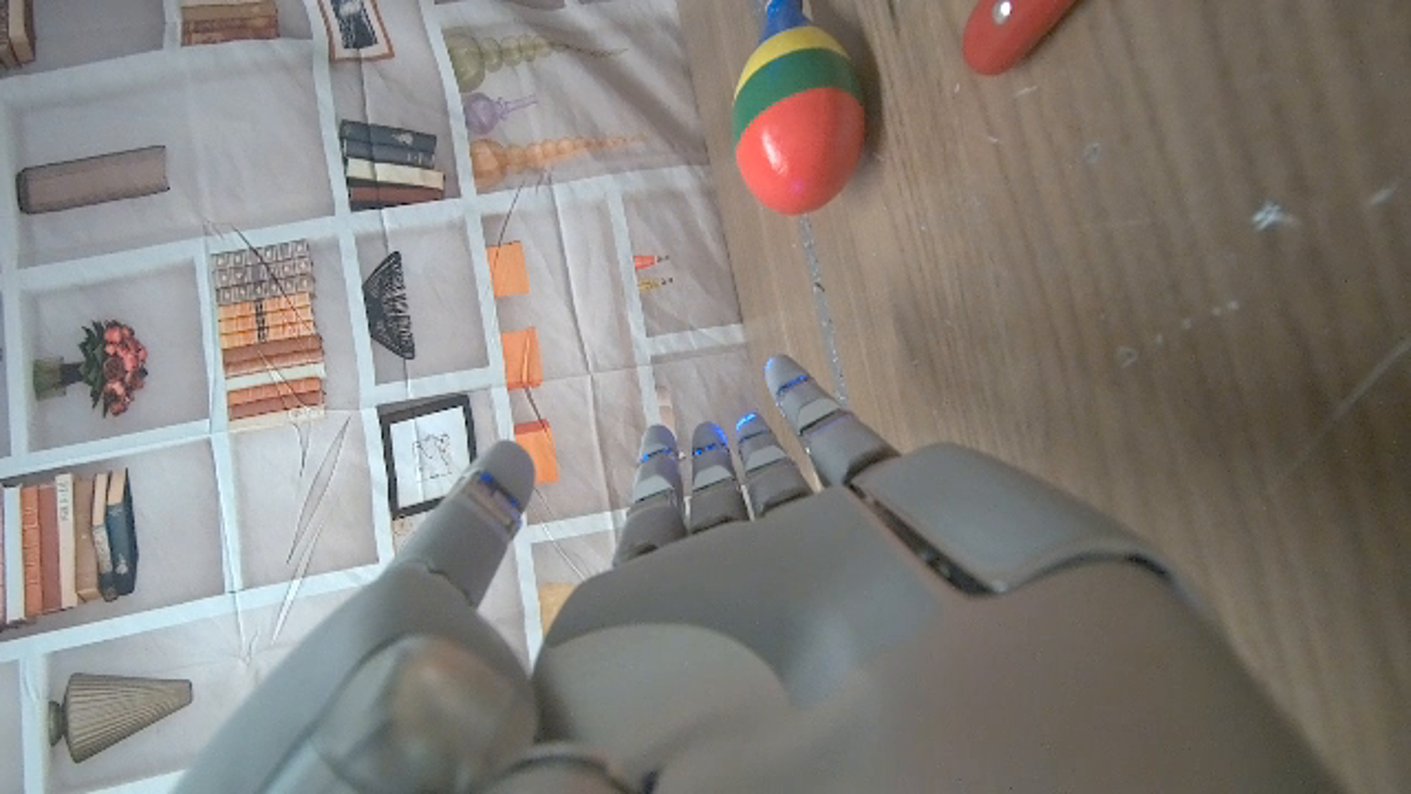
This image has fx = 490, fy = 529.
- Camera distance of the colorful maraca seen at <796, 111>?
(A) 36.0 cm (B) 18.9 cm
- B
